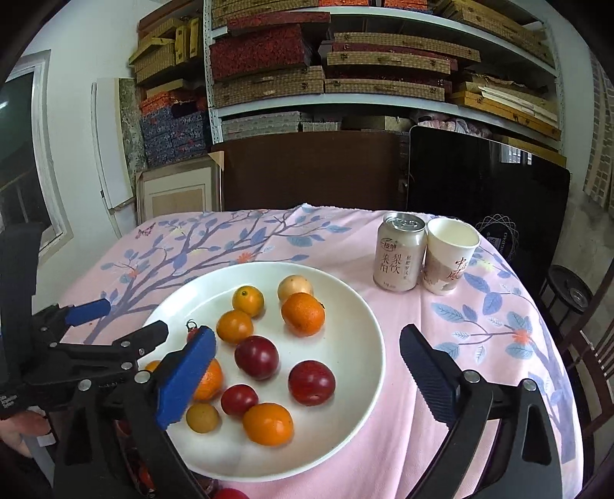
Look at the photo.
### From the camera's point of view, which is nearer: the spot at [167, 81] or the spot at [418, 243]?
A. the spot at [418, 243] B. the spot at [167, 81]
A

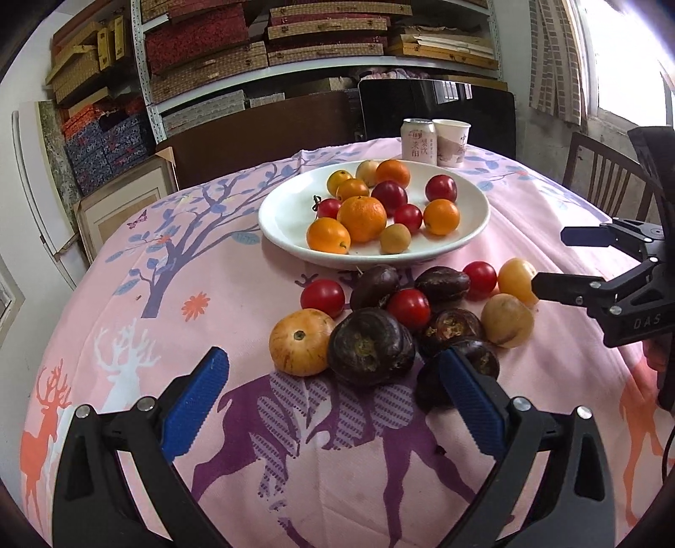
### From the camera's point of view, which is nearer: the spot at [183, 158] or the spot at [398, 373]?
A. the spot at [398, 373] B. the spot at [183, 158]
A

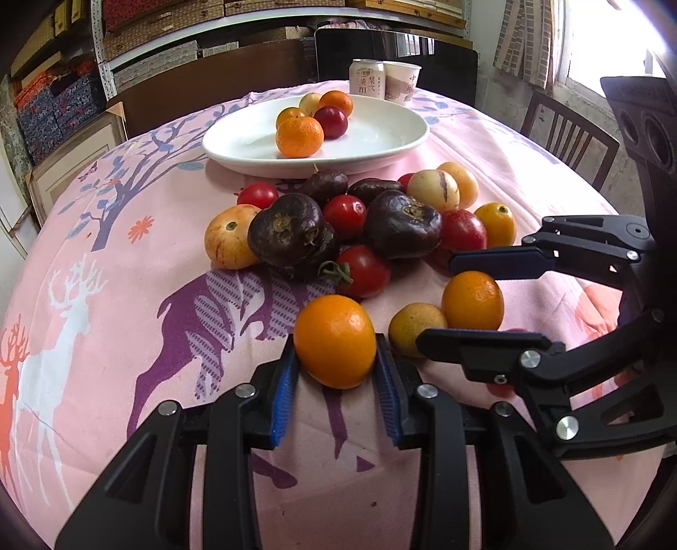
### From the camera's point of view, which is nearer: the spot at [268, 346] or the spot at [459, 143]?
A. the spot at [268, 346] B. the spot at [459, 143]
A

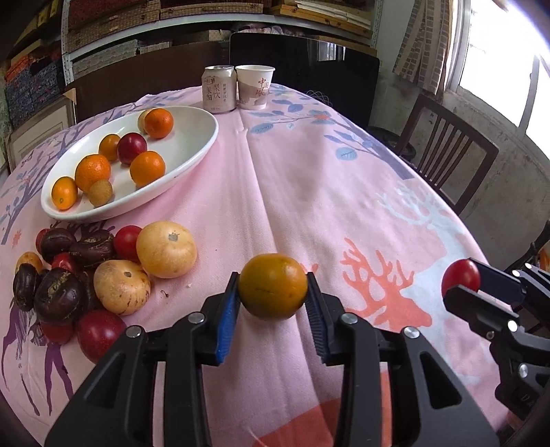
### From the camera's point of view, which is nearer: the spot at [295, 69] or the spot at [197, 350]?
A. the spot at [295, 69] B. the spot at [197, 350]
B

